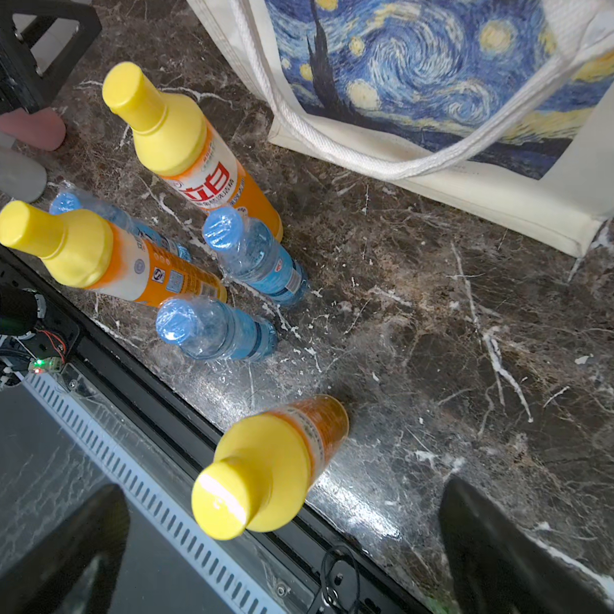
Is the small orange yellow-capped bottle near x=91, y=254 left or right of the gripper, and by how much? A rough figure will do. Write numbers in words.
Five inches to the left
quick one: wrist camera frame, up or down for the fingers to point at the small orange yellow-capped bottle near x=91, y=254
Up
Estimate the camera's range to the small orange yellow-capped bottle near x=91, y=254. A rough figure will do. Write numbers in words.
Nine inches
